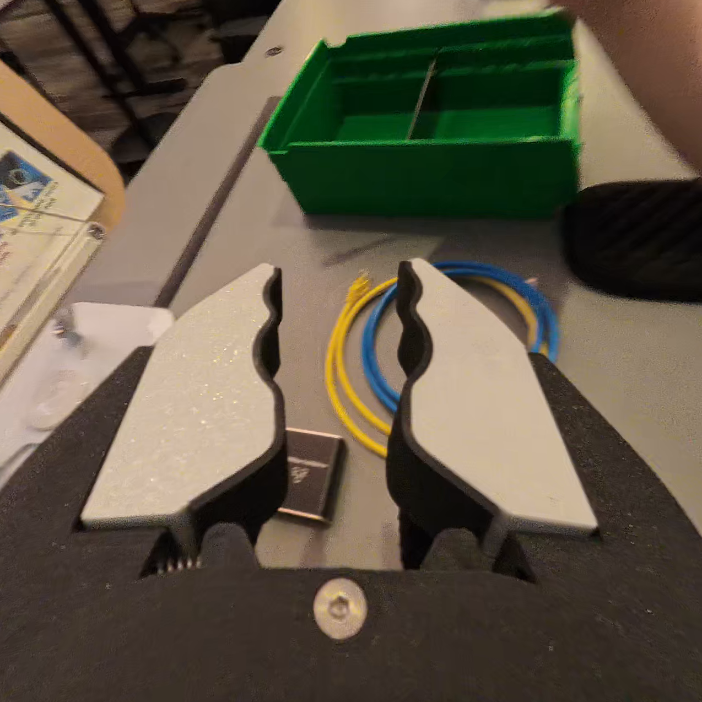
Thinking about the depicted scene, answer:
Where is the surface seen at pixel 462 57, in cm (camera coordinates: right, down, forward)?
(12.7, -33.7, 46.9)

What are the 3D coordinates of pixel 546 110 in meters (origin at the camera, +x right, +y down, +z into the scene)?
(0.228, -0.283, 0.488)

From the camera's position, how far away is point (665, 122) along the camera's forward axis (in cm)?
30.1

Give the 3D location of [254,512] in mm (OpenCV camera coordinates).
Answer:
(-16, 25, 76)

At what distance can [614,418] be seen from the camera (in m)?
0.322

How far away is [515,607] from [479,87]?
0.570 meters

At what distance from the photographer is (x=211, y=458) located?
7.2cm

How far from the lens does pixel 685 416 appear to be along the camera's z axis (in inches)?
12.28

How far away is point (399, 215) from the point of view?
45.6 centimetres

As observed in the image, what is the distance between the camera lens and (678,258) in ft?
1.143

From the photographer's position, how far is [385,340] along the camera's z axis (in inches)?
15.49

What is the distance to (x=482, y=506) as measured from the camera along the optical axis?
68 millimetres

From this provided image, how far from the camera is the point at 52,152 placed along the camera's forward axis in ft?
1.061

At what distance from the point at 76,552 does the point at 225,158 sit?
624 mm

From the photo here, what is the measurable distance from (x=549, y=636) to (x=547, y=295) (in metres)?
0.367

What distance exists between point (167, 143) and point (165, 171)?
0.075 meters
